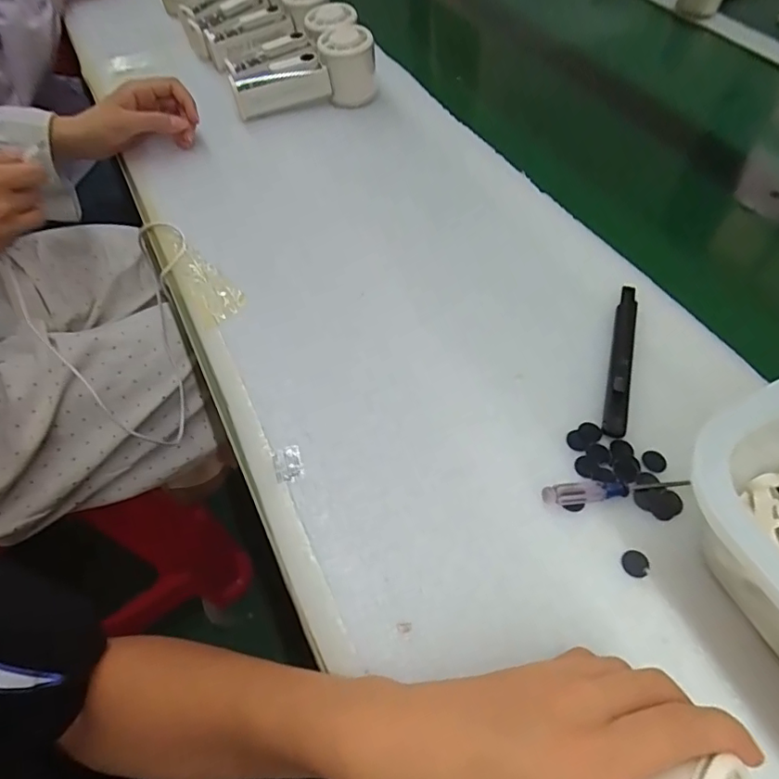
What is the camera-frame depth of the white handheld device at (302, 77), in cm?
56.5
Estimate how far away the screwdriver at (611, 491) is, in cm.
31.5
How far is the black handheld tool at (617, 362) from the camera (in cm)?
37.4
